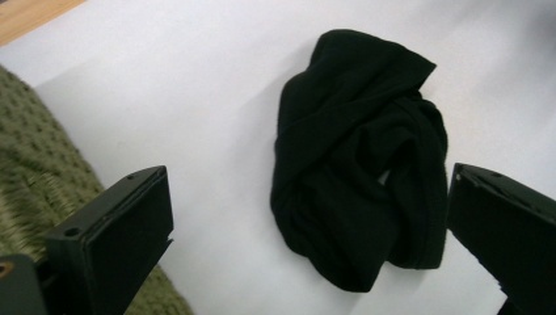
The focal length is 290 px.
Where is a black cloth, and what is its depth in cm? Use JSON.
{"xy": [362, 127], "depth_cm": 18.4}
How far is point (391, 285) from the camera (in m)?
0.219
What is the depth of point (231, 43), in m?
0.308
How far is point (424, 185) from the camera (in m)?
0.186
